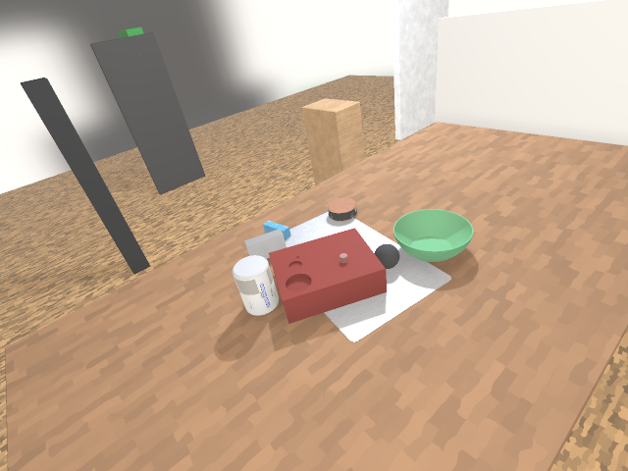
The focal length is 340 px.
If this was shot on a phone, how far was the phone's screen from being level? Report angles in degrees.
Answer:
57°.
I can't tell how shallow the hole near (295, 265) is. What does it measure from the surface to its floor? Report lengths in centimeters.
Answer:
0.6 cm.
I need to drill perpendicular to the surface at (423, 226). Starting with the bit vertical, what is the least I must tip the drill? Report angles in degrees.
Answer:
52°.
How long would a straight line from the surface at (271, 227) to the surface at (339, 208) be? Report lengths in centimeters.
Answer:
19.8 cm.
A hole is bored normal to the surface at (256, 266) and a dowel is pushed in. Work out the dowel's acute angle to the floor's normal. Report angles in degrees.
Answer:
1°.
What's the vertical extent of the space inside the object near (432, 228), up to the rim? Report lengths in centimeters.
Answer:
5.7 cm.
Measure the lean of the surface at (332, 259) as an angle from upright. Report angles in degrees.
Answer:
90°.
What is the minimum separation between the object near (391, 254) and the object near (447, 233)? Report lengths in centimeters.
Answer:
1.1 cm.
